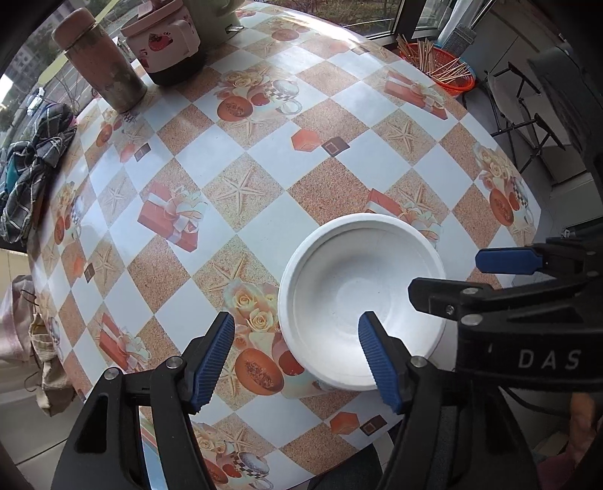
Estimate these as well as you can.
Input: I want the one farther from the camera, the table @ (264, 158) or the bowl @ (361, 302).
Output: the table
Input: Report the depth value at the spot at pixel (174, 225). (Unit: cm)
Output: 22 cm
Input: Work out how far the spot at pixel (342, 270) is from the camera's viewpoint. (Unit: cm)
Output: 20 cm
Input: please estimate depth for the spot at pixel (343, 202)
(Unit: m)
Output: 0.22 m
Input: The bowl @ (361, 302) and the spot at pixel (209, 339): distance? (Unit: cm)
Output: 15 cm
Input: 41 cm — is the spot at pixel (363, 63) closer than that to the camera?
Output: yep
